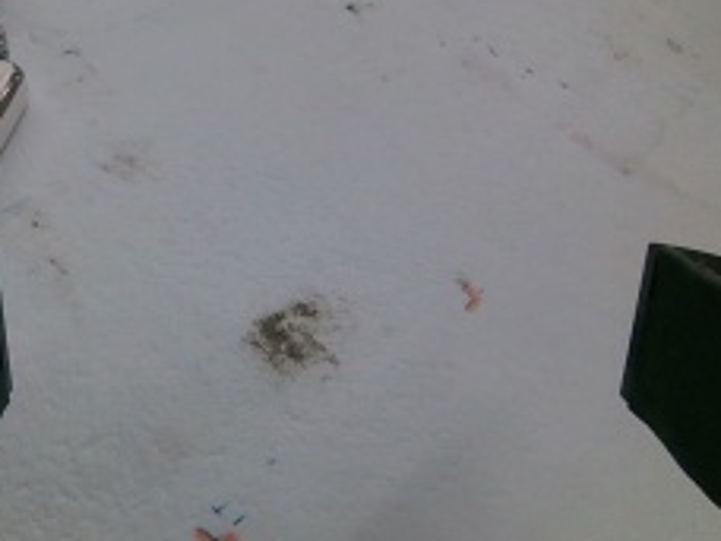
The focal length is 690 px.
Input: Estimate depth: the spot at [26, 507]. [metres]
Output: The camera is 0.137 m from the spot at [26, 507].
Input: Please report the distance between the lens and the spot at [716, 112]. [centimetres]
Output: About 29.8 cm from the camera.
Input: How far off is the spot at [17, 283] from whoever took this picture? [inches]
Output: About 6.5 in.
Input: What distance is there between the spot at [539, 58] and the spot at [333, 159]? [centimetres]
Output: Around 11.6 cm.
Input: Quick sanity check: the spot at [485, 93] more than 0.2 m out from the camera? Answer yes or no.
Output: yes
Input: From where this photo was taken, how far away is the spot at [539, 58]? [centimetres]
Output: It's roughly 29.0 cm from the lens.
